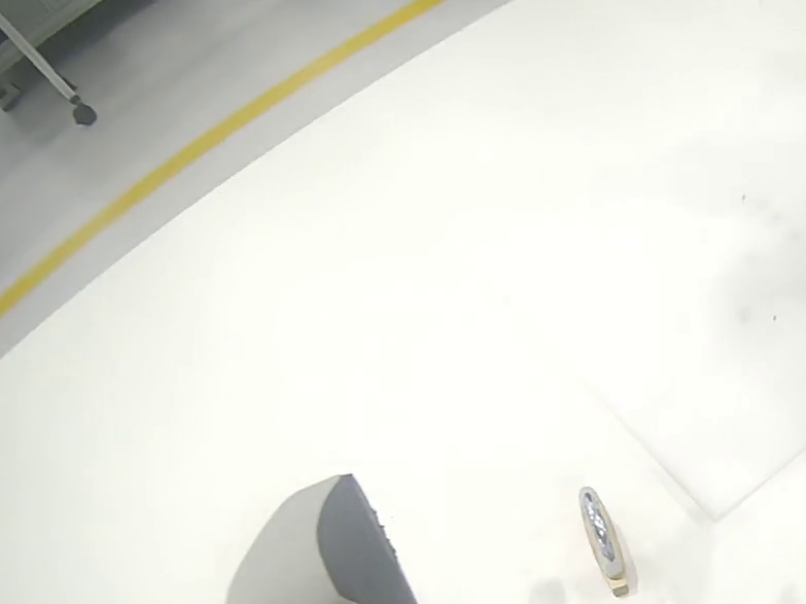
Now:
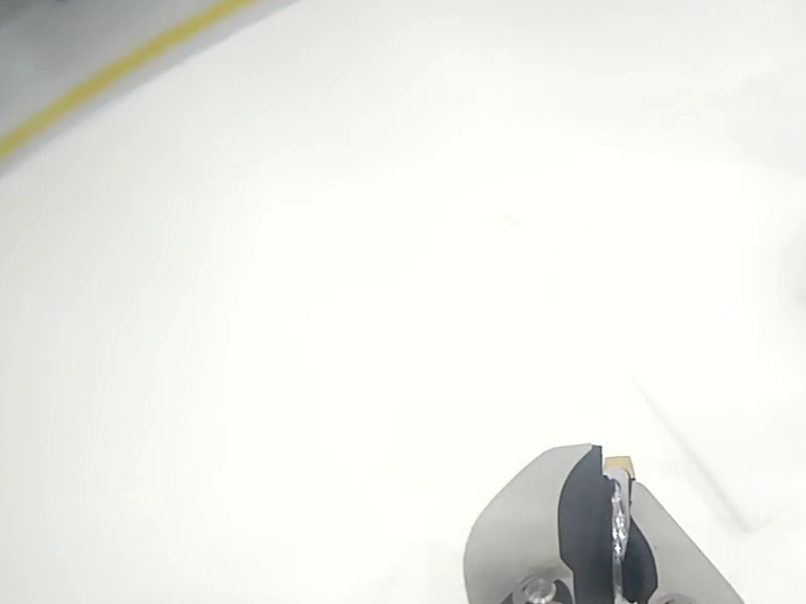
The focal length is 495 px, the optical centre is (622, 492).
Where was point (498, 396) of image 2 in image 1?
[494, 429]
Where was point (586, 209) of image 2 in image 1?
[555, 266]
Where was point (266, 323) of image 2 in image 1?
[300, 391]
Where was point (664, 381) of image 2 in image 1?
[632, 400]
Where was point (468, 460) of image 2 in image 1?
[473, 485]
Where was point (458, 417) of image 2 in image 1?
[462, 450]
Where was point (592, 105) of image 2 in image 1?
[554, 179]
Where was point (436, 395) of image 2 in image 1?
[443, 434]
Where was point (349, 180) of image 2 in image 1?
[359, 267]
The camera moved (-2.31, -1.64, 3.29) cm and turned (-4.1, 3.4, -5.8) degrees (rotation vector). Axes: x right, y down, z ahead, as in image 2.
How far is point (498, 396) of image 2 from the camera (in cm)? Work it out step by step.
In image 1: (494, 429)
Lens distortion: small
Without the rotation = (494, 429) rotated by (4.1, -3.4, 5.8) degrees = (469, 377)
Parallax in x = 469 - 498 = -29 px
Pixels from centre = 469 - 622 = -153 px
Depth = (focal length × move right - pixels from centre × move ahead) / parallax = (495 × (-2.31) - (-153) × 3.29) / (-29) = (-1143.45 - (-503.37)) / (-29) = -640.08 / (-29) = 22.1 cm
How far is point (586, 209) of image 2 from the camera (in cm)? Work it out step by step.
In image 1: (555, 266)
Lens distortion: small
Without the rotation = (555, 266) rotated by (4.1, -3.4, 5.8) degrees = (548, 212)
Parallax in x = 548 - 586 = -38 px
Pixels from centre = 548 - 622 = -74 px
Depth = (focal length × move right - pixels from centre × move ahead) / parallax = (495 × (-2.31) - (-74) × 3.29) / (-38) = (-1143.45 - (-243.46)) / (-38) = -899.99 / (-38) = 23.7 cm
